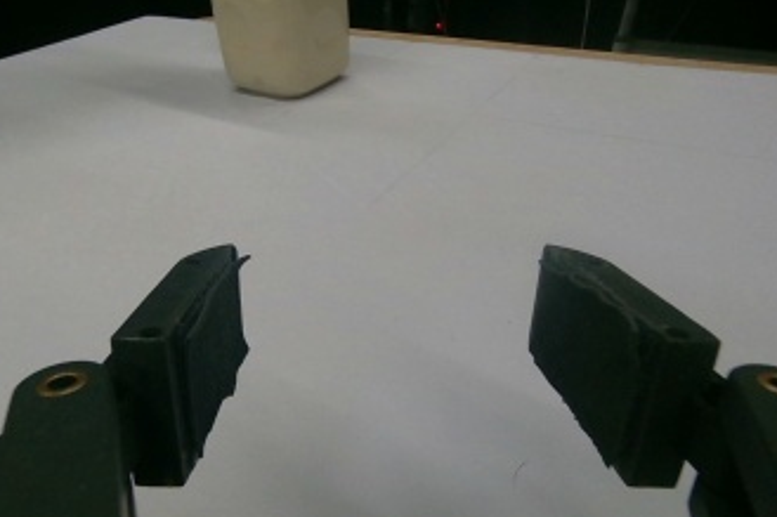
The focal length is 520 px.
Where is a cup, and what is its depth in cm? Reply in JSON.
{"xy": [282, 41], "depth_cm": 34.9}
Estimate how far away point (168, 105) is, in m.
0.390
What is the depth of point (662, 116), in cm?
31.6
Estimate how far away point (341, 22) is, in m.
0.381
